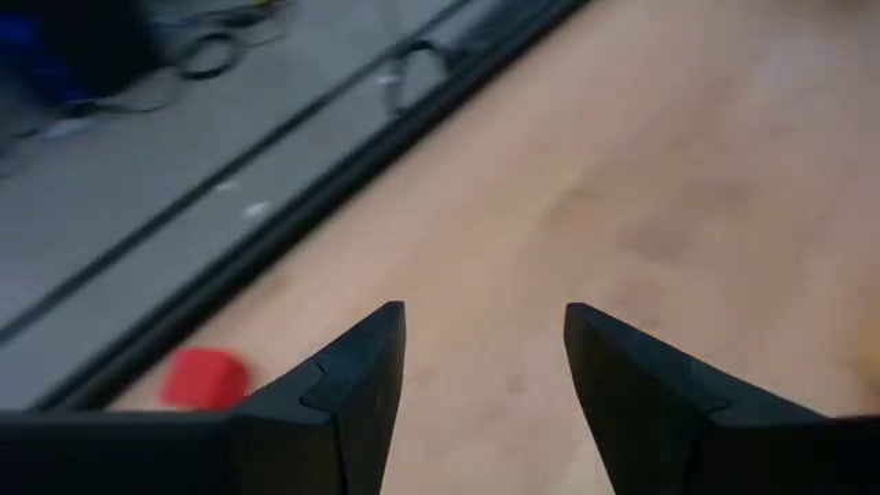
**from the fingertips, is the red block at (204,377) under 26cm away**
yes

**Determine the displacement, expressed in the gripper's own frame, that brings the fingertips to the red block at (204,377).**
left: 13.0cm; down: 7.9cm; forward: 8.9cm

